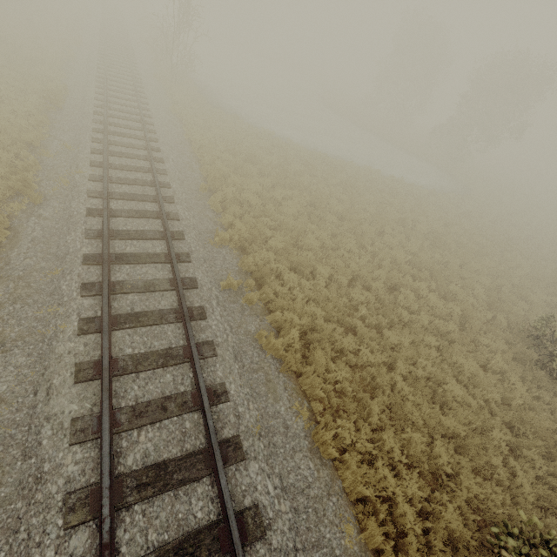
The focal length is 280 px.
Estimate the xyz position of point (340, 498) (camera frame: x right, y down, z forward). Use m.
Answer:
(1.12, 3.96, 5.02)

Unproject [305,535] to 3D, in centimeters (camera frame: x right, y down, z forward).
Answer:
(43, 408, 442)

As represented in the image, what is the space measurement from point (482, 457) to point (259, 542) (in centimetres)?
537

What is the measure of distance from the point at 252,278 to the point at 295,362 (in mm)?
3065

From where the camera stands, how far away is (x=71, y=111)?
40.7ft

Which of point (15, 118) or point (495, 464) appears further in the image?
point (15, 118)

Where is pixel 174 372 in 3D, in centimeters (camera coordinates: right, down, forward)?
(-204, 183, 546)

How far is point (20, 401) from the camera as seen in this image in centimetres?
450

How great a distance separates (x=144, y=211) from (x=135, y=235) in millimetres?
1275

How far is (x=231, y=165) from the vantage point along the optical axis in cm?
1428

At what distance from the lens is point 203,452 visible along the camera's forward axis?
15.1ft

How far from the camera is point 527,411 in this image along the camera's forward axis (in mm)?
7664

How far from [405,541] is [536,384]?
25.0 ft

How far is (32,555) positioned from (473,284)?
15494mm

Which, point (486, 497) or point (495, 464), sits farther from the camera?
point (495, 464)

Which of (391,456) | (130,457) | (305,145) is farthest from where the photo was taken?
(305,145)

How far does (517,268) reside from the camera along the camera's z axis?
1628 centimetres

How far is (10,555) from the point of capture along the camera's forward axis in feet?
11.1

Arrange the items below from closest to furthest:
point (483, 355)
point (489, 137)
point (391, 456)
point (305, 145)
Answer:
point (391, 456) < point (483, 355) < point (305, 145) < point (489, 137)

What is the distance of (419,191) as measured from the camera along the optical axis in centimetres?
2164

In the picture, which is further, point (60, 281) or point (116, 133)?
point (116, 133)
